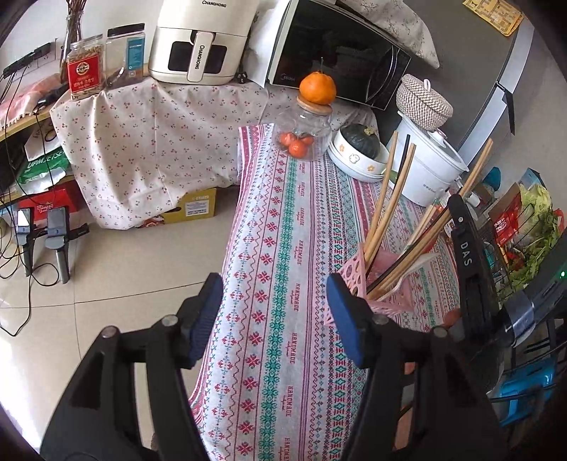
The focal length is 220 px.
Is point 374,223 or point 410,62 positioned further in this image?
point 410,62

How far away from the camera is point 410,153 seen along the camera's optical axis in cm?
17.7

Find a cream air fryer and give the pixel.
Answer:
[200, 38]

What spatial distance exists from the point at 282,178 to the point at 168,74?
1.182ft

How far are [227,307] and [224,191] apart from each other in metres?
0.569

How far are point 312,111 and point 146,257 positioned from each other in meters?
0.574

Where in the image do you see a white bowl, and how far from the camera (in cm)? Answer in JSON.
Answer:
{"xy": [354, 159], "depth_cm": 44.1}

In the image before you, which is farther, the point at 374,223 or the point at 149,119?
the point at 149,119

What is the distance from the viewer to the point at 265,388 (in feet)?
0.633

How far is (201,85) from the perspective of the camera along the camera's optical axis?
421mm

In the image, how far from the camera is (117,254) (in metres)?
0.520

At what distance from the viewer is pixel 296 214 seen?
36.6cm

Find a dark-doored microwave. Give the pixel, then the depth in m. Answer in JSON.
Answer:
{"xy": [340, 60], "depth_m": 0.430}

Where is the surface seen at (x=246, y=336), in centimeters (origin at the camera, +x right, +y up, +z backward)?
(-3.2, -13.1, -22.8)

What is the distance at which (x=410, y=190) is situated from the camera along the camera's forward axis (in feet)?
1.570

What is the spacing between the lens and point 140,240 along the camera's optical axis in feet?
1.878

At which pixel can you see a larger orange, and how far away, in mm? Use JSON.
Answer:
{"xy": [318, 87], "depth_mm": 366}

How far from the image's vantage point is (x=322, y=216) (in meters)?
0.380

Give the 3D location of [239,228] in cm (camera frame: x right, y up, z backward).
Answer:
(-5.5, -0.9, -34.7)

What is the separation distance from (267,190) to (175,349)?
0.336 m

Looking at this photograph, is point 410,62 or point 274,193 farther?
point 410,62

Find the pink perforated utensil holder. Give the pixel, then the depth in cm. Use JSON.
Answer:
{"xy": [358, 277], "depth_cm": 21.2}

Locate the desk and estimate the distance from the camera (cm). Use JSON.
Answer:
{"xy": [279, 269], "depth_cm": 29.7}
